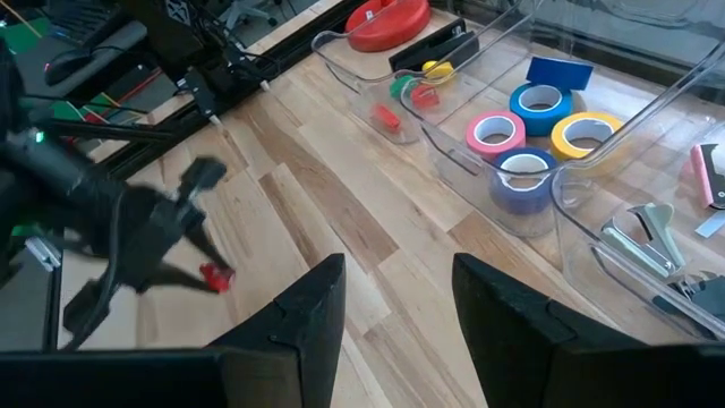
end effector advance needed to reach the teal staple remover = 0.148 m
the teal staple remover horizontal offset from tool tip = 0.206 m right
